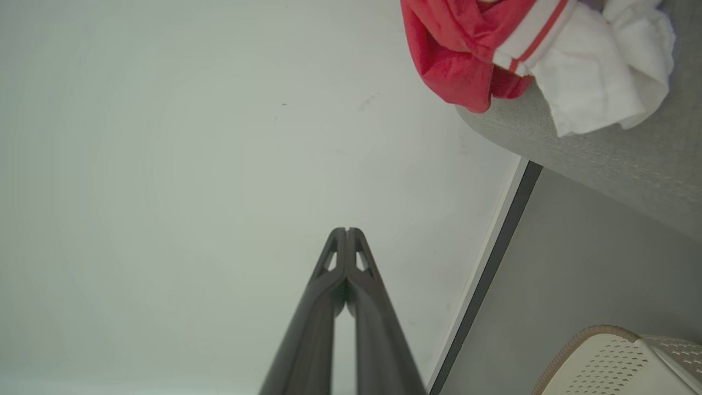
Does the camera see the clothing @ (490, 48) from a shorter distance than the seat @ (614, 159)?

yep

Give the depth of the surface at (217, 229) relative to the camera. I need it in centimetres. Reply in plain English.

Along the camera's viewing axis, the surface at (217, 229) is 63.1 centimetres out.

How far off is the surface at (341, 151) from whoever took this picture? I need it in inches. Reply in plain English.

The depth of the surface at (341, 151) is 22.8 inches.

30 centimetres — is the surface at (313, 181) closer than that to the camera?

nope

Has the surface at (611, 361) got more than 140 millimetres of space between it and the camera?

yep

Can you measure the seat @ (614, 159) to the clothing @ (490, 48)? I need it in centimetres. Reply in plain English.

The seat @ (614, 159) and the clothing @ (490, 48) sit about 10.7 centimetres from each other.

